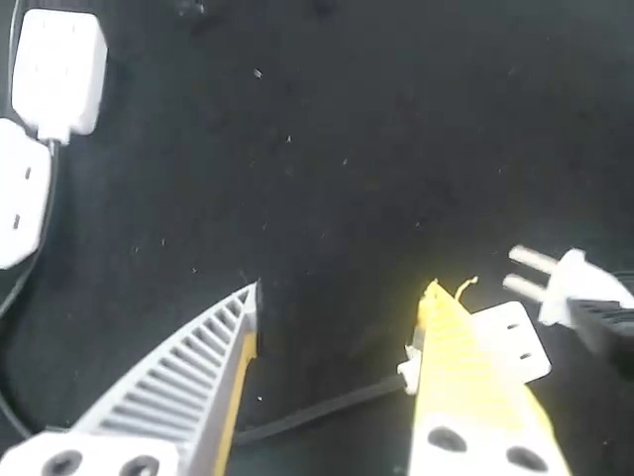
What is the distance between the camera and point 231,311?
0.383ft

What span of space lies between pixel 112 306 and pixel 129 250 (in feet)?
0.08

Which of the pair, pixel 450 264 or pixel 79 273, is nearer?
pixel 79 273

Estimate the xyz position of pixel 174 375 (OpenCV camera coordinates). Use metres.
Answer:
(-0.026, 0.029, 0.091)

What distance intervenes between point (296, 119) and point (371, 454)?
0.510 feet

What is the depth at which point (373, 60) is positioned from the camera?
25.7cm

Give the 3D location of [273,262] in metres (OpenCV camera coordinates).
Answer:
(-0.013, 0.013, 0.195)

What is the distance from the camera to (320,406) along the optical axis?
0.570ft

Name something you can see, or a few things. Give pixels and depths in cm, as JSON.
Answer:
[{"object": "held plug", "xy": [565, 288], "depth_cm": 13.9}]

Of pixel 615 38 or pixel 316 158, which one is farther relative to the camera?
pixel 615 38

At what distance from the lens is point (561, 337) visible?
204mm

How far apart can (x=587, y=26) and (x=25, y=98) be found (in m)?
0.34

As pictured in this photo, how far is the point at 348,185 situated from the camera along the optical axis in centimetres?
21.8

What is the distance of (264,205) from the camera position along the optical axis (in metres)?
0.20

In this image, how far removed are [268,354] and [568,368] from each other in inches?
5.18

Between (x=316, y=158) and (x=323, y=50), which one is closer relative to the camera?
(x=316, y=158)

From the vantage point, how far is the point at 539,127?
258 mm

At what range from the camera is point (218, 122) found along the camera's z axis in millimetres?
220
